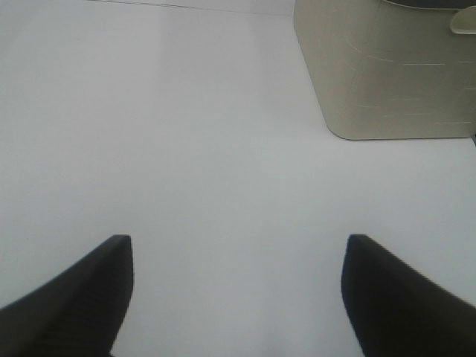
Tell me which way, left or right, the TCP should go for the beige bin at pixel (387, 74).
That's right.

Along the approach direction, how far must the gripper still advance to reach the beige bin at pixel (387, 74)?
About 29.5 cm, forward only.

